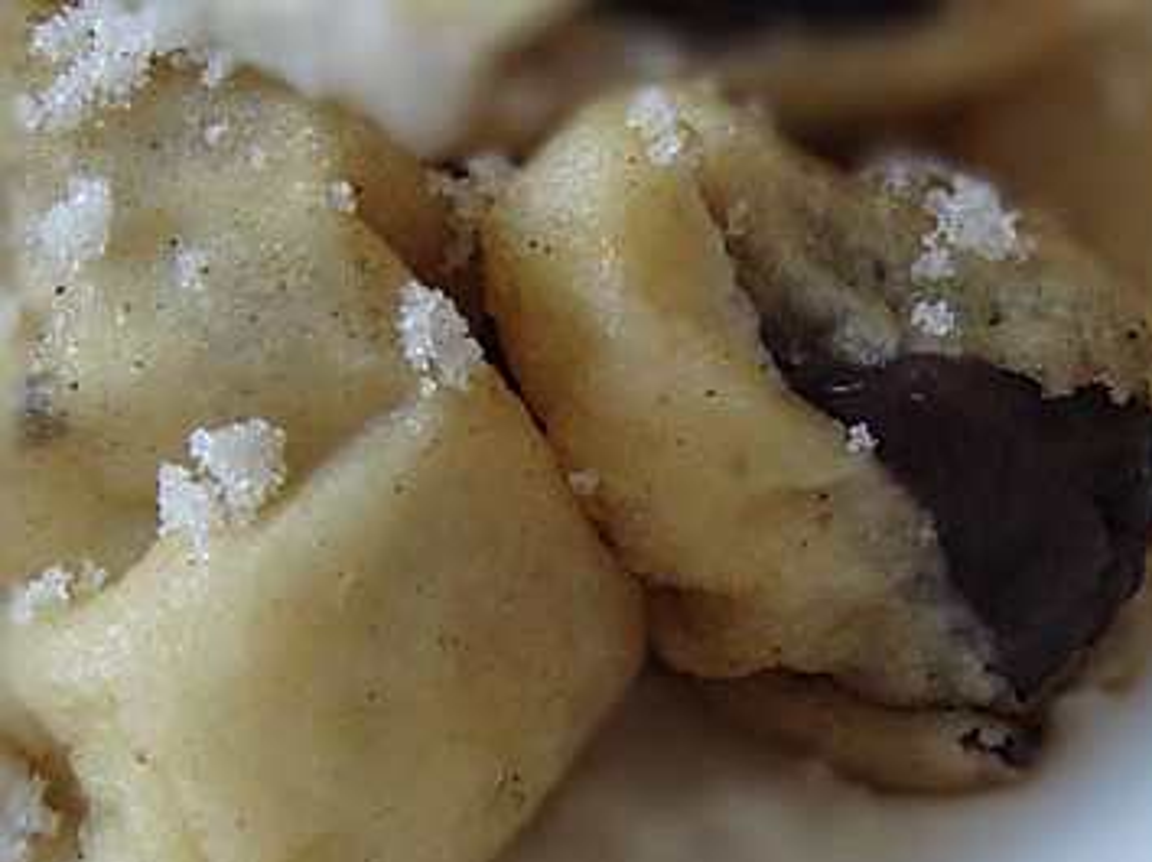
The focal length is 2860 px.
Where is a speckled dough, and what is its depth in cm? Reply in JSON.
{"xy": [766, 466], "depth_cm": 15.0}
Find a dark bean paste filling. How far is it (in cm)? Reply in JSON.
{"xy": [1020, 492], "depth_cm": 15.4}
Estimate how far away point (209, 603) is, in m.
0.141
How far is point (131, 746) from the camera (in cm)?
14.3
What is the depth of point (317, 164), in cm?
14.9
